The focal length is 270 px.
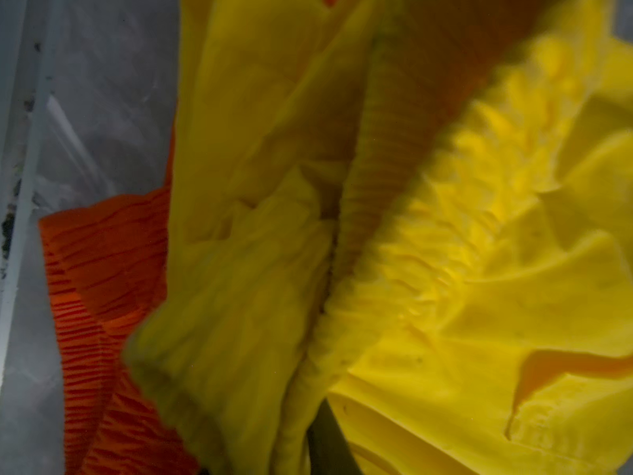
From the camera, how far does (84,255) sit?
0.089 meters

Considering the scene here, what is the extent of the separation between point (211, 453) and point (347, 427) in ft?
0.243

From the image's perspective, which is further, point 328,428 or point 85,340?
point 85,340

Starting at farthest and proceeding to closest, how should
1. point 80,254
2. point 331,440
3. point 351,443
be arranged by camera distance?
point 351,443
point 80,254
point 331,440

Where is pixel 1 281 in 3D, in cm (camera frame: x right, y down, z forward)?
(-13.9, 1.8, 9.9)

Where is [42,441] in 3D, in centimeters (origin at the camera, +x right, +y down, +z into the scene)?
(-13.4, 9.4, 11.1)

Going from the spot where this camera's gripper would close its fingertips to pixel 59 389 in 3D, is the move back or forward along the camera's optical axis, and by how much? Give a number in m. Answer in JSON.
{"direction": "forward", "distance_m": 0.019}

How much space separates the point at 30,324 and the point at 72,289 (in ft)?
0.133

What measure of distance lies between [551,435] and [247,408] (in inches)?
5.07

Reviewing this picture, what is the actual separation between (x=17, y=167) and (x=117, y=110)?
0.047 meters

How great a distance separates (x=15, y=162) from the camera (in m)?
0.096

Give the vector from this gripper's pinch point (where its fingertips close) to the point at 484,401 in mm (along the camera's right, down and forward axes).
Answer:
(77, 6, 17)

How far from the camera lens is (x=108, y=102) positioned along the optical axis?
10.3 centimetres

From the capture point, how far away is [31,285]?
0.102 meters

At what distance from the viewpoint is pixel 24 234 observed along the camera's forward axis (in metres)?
0.099

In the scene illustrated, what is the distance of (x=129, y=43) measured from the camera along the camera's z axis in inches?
4.07

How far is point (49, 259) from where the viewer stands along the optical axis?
3.58 inches

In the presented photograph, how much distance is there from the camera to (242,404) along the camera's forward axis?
0.205ft

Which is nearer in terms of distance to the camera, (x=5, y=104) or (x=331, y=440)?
(x=331, y=440)

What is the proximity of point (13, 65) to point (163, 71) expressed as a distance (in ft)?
0.190

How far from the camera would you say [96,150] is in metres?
0.104

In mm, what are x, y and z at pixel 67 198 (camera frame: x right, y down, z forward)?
(-109, -16, 102)

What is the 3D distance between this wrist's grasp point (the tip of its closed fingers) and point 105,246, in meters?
0.083

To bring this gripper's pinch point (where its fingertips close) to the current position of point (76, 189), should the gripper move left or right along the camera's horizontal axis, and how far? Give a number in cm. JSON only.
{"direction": "left", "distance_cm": 9.1}

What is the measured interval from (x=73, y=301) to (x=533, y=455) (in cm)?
19.5

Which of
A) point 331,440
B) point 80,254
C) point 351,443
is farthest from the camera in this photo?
point 351,443

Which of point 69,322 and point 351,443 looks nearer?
point 69,322
